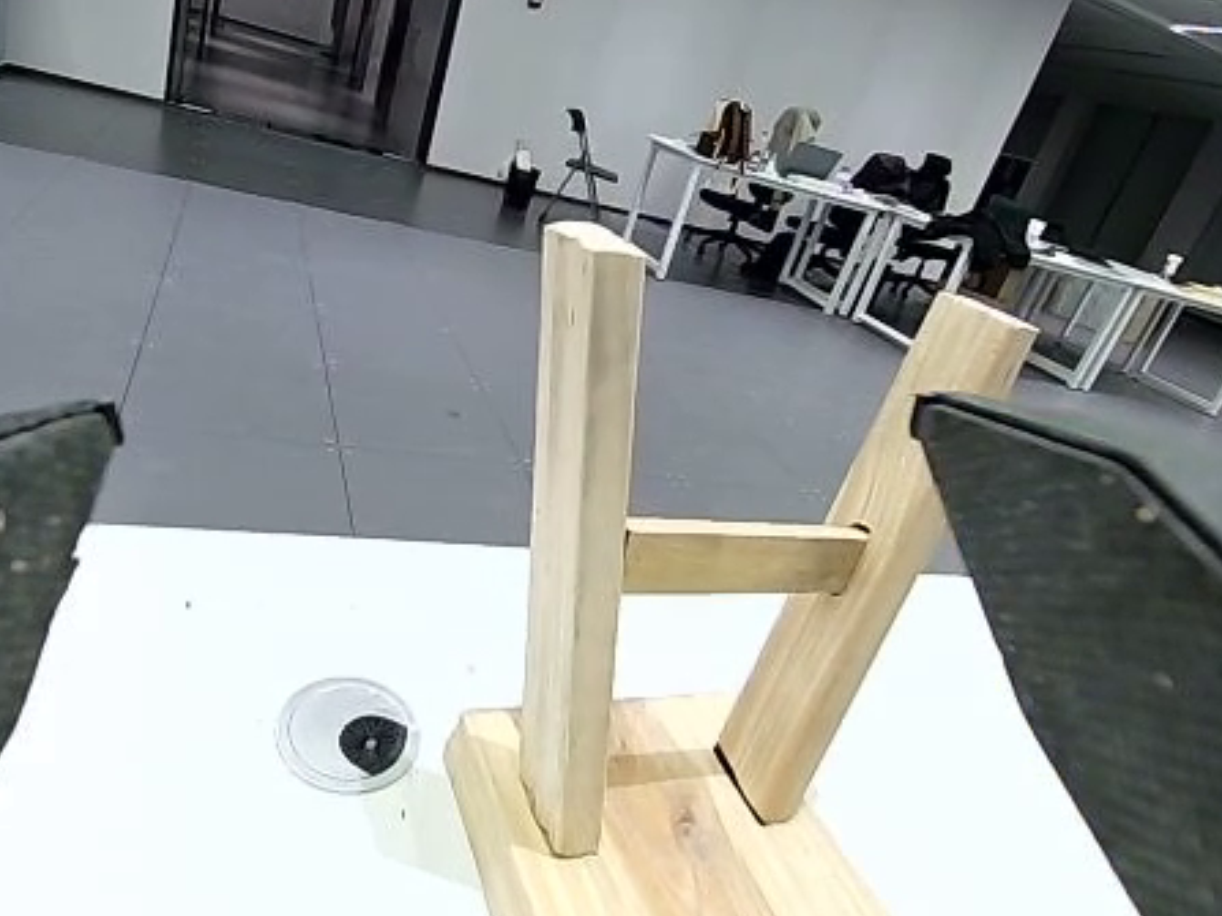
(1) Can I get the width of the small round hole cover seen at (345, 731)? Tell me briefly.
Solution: It measures about 5.4cm.
